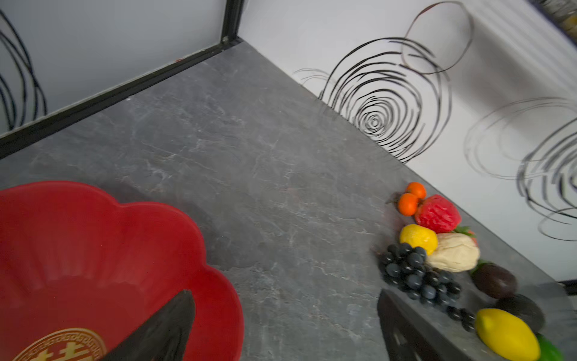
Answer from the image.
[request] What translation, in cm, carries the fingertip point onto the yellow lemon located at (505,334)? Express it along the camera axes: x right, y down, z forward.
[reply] (34.7, 17.4, 22.2)
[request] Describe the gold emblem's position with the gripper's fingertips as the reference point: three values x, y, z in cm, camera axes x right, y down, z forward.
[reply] (-17.1, 6.9, 6.4)
